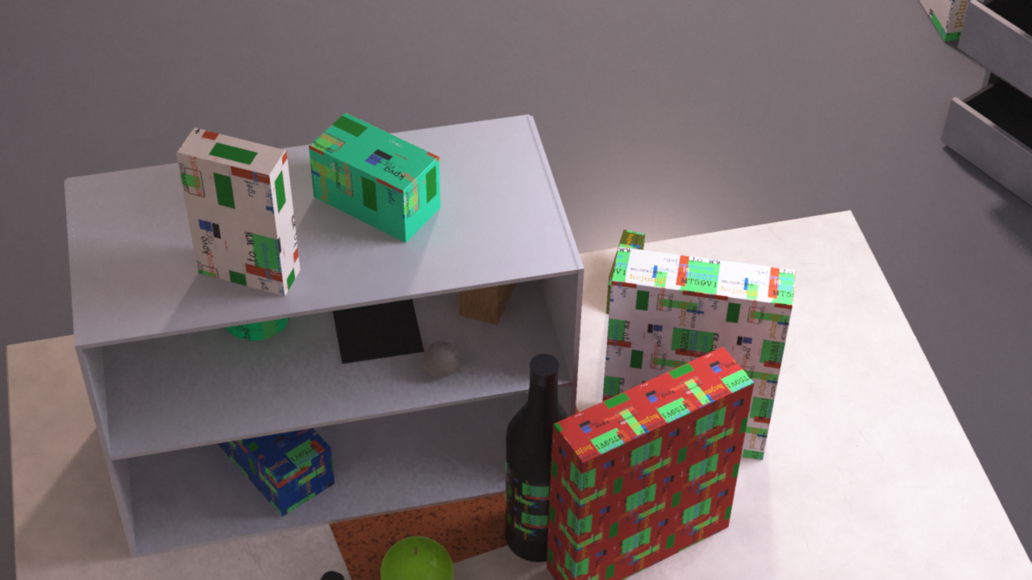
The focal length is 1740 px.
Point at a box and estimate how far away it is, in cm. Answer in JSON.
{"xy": [697, 321], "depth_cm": 190.4}
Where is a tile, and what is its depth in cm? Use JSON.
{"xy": [377, 331], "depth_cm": 194.2}
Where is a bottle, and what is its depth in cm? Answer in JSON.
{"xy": [532, 462], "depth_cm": 182.6}
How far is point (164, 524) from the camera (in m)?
1.982
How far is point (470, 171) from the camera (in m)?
1.861
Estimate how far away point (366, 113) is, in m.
3.418
